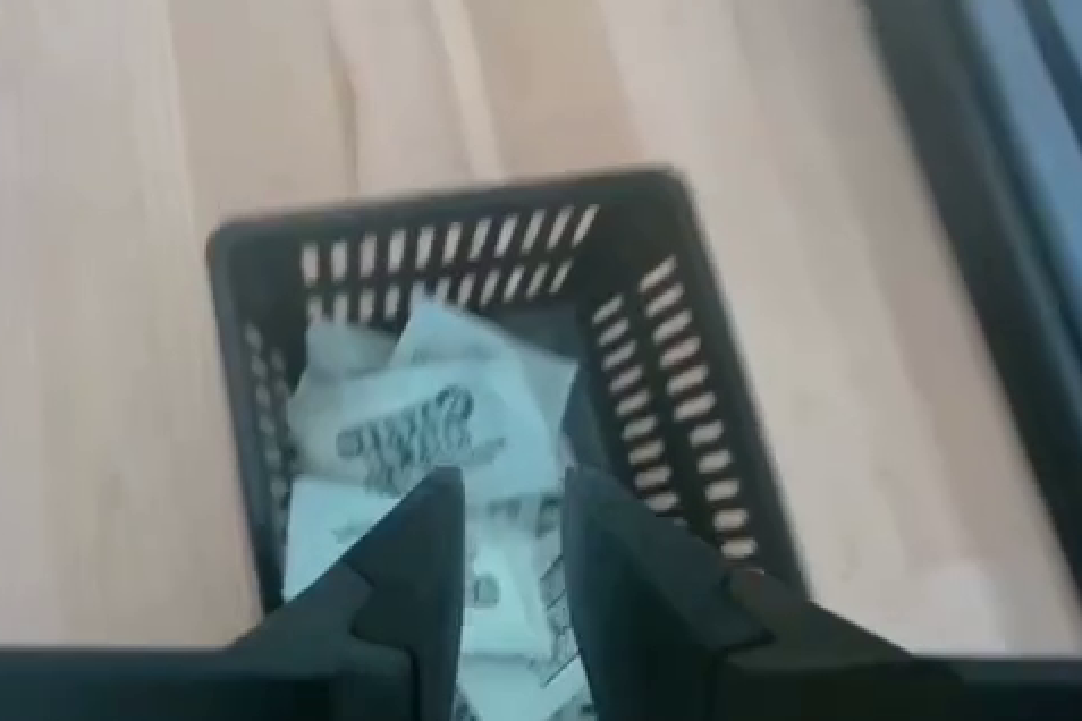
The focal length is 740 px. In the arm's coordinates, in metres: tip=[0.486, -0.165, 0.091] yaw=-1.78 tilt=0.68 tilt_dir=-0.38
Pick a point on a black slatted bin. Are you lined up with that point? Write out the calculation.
Black slatted bin: pixel (565, 255)
Where the gripper would land, going straight down: (425, 574)
Error right in the image ≈ 0.033 m
Error up in the image ≈ 0.082 m
Image right, in the arm's axes = (cos(yaw), sin(yaw)) = (cos(-1.78), sin(-1.78)) = (-0.208, -0.978)
Image up, in the arm's axes = (-sin(yaw), cos(yaw)) = (0.978, -0.208)
Move = error right × image right + error up × image up = 0.033 × (-0.208, -0.978) + 0.082 × (0.978, -0.208) = (0.073, -0.049) m
Goal = tip + move = (0.486, -0.165) + (0.073, -0.049) = (0.559, -0.214) m
Length of the move = √(0.073² + (-0.049)²) = 0.088 m
Lined up (within 0.02 m)? 0.088 ≥ 0.02, so no
